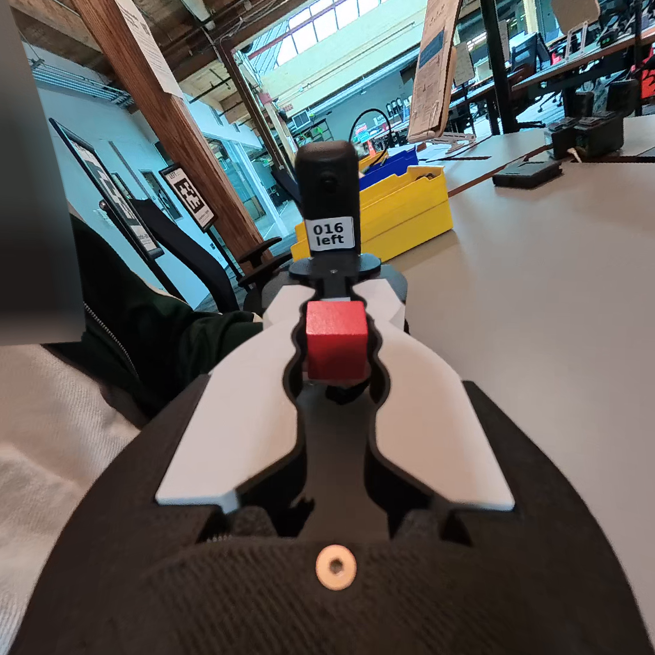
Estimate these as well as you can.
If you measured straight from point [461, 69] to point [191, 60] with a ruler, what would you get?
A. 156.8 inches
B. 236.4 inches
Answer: A
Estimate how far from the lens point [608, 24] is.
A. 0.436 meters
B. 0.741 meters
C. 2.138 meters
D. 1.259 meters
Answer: C
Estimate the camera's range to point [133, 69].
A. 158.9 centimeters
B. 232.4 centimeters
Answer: A
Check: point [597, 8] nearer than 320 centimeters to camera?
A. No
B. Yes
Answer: B
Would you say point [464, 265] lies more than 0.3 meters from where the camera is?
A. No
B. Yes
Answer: B
